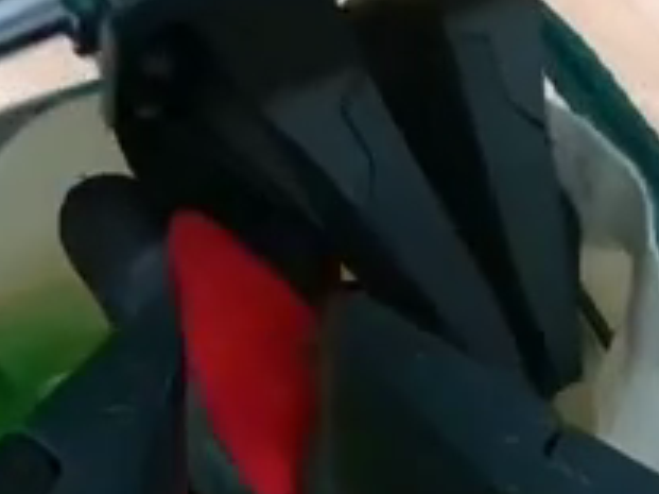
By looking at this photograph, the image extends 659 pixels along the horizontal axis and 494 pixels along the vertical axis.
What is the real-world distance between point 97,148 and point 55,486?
0.126 meters

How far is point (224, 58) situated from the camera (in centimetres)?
13.7

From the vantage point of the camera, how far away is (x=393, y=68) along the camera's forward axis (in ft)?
0.546

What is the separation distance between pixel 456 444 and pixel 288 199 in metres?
0.085

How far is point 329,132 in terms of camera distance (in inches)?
5.71

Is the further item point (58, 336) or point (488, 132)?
point (58, 336)

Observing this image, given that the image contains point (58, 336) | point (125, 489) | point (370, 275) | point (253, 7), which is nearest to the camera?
point (125, 489)

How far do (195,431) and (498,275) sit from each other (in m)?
0.049

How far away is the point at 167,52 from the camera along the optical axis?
13.9cm

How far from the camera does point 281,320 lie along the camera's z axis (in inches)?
6.17

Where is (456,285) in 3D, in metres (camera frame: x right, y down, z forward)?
(0.017, 0.005, 0.151)

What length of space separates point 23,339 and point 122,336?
98 mm

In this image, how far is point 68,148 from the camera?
18.3 cm

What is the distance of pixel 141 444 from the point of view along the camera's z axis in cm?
7.2

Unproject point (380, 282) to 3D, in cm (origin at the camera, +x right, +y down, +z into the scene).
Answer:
(0.7, 0.5, 15.4)

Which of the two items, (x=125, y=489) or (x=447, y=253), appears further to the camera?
(x=447, y=253)

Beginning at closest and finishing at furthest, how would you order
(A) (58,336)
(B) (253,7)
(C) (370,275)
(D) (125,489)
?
(D) (125,489), (B) (253,7), (C) (370,275), (A) (58,336)

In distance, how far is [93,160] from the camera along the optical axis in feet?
0.608

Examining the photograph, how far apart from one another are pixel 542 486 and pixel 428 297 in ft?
0.264

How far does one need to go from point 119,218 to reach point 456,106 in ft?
0.186

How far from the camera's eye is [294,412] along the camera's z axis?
0.500 feet

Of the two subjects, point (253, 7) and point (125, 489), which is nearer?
point (125, 489)

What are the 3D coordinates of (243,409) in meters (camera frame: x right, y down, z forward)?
(-0.013, 0.023, 0.151)
